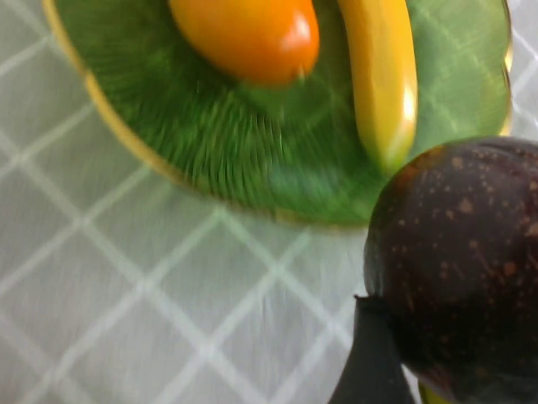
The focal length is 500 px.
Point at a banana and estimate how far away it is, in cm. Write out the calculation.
Location: (380, 40)
Edge pixels: (353, 89), (416, 79)
Size in the image = sqrt((416 - 353)**2 + (89 - 79)**2) = 64 px
Physical size ~ 3.6 cm
Depth = focal length * physical size / size in the image = 500 * 3.6 / 64 = 28.1 cm
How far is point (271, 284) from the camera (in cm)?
25.7
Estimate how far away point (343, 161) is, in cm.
27.7
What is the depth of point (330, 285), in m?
0.27
